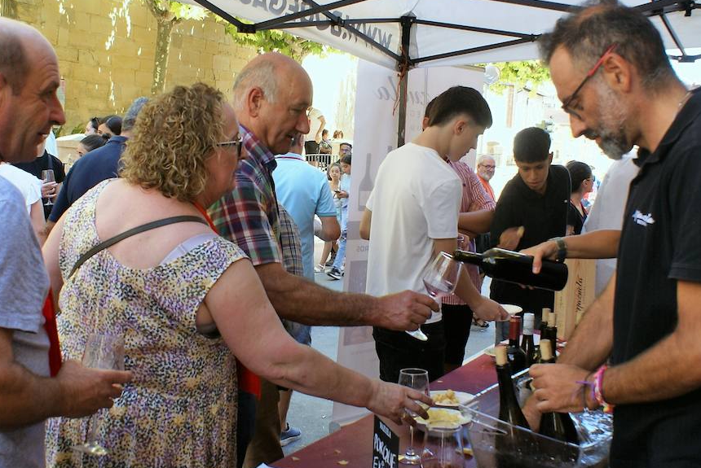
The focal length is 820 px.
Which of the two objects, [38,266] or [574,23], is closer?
[38,266]

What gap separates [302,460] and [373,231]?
6.78 feet

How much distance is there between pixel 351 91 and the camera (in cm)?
2605

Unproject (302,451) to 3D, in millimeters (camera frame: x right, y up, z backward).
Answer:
(-142, -640, -2411)

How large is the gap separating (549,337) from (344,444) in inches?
33.6

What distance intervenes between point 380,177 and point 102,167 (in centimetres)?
186

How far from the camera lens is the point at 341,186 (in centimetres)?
1289

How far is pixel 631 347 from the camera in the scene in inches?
69.1

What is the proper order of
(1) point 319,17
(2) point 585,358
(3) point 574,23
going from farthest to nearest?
(1) point 319,17 > (2) point 585,358 > (3) point 574,23

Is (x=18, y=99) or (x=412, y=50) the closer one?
(x=18, y=99)

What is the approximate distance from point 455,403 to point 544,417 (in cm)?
33

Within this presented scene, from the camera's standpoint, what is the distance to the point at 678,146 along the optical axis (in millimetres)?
1668

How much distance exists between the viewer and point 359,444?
248 centimetres

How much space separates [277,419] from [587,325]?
4.55 feet

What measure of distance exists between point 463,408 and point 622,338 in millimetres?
488

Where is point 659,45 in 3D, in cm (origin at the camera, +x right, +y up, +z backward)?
(66, 41, -179)

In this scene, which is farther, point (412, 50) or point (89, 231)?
point (412, 50)

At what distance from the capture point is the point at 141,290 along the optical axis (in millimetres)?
2036

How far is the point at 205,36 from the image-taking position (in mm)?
19189

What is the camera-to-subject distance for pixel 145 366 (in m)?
2.11

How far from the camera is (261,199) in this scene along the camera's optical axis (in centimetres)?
267

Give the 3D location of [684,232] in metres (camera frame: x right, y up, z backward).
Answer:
(0.63, 0.00, -1.59)

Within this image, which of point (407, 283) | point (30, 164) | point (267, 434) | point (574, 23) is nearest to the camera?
point (574, 23)
